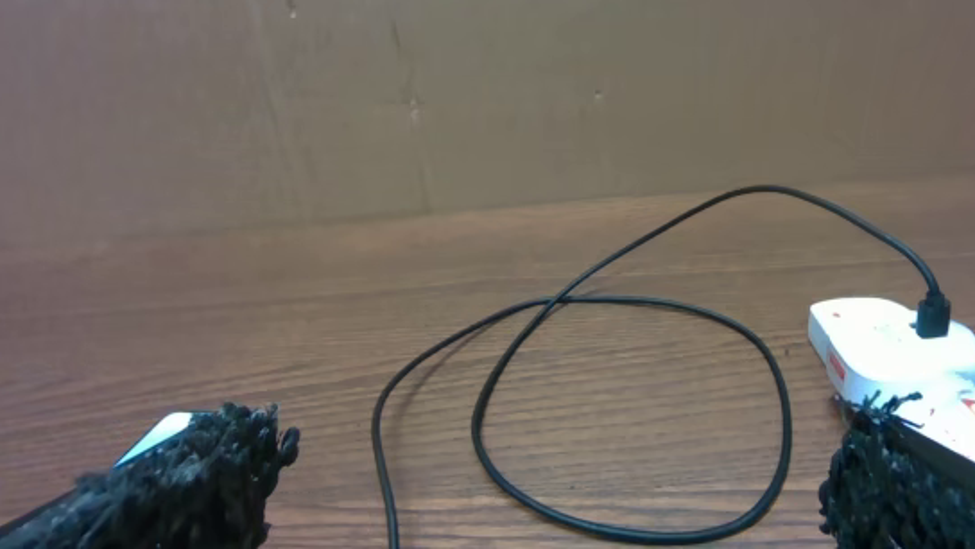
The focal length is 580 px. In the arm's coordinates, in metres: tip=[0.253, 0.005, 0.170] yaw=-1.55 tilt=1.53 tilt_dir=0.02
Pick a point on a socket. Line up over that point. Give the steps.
Socket: pixel (884, 357)
Going straight down, the gripper lands: below the image
Error right in the image ≈ 0.150 m
Error up in the image ≈ 0.163 m
Image right, in the arm's axes = (cos(yaw), sin(yaw)) = (cos(-1.55), sin(-1.55)) = (0.021, -1.000)
Image up, in the arm's axes = (-sin(yaw), cos(yaw)) = (1.000, 0.021)
Move = error right × image right + error up × image up = 0.150 × (0.021, -1.000) + 0.163 × (1.000, 0.021) = (0.166, -0.147) m
New position = tip + move = (0.253, 0.005) + (0.166, -0.147) = (0.419, -0.142) m
Distance to move = √(0.166² + (-0.147)²) = 0.222 m
Lined up to begin with (within 0.02 m)? 0.222 ≥ 0.02, so no
